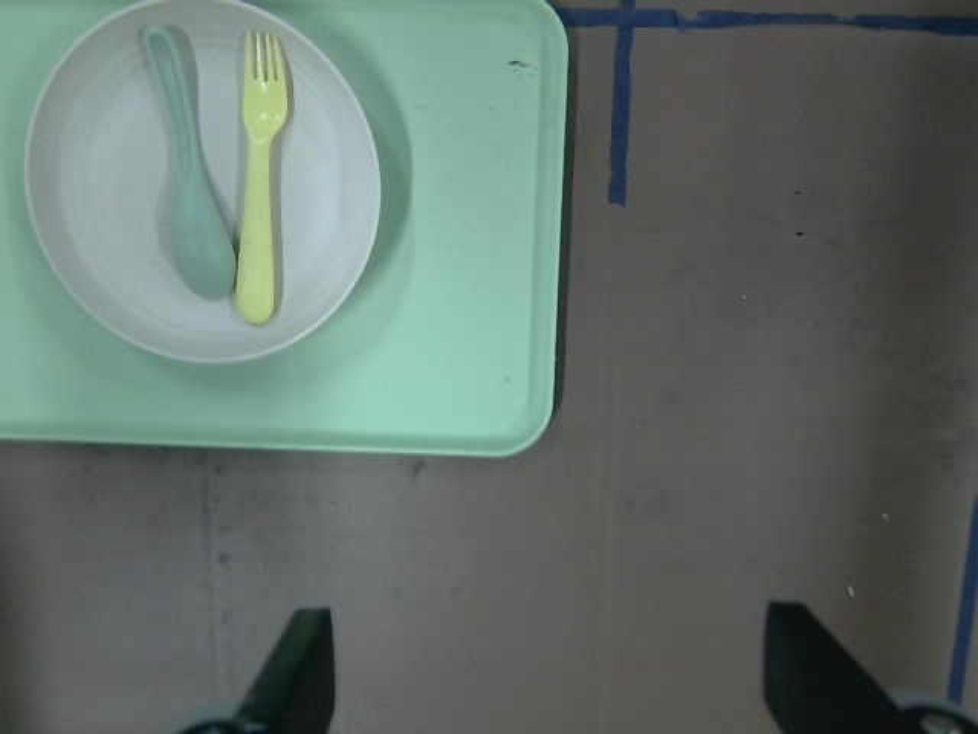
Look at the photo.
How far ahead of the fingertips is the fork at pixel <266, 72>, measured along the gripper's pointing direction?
About 25.1 cm.
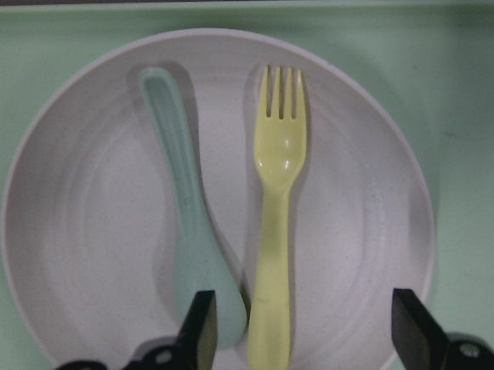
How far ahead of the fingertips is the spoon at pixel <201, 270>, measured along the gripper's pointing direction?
About 4.0 cm.
